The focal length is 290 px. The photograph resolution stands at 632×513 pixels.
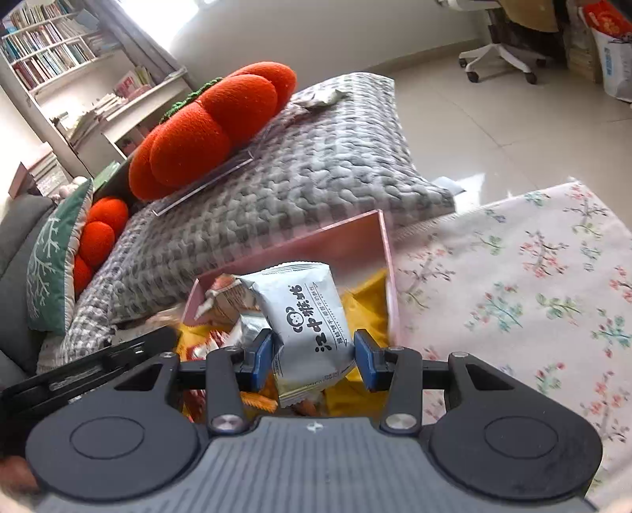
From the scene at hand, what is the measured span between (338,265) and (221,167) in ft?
0.849

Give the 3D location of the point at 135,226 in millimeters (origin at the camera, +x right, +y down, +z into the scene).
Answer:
(-450, -106, 641)

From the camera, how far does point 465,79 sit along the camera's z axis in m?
1.161

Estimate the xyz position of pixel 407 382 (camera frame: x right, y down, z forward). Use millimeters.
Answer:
(26, 31, 73)

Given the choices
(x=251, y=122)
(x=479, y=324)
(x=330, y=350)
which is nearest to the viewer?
(x=330, y=350)

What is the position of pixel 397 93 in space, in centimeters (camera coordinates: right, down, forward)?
(46.7, -96.4, 136.6)

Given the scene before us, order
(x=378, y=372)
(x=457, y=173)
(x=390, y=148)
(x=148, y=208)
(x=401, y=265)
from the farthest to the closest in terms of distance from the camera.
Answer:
(x=457, y=173), (x=148, y=208), (x=390, y=148), (x=401, y=265), (x=378, y=372)

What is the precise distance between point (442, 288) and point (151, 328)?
0.432 m

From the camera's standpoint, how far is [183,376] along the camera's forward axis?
83mm

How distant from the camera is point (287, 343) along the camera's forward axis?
0.120 m

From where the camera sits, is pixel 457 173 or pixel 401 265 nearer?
pixel 401 265

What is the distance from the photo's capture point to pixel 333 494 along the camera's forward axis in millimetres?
38

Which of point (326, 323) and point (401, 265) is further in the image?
point (401, 265)

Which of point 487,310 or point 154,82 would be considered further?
point 154,82

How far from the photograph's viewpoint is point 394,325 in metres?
0.187

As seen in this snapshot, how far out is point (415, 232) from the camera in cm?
28.8

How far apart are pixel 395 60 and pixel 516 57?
0.889m

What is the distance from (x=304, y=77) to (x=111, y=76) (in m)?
1.423

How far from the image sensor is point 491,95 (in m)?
0.975

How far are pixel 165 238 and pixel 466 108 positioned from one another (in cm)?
122.9

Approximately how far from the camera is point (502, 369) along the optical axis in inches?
6.82

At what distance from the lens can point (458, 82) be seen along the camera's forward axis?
3.845ft

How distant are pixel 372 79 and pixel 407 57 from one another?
58.71 inches
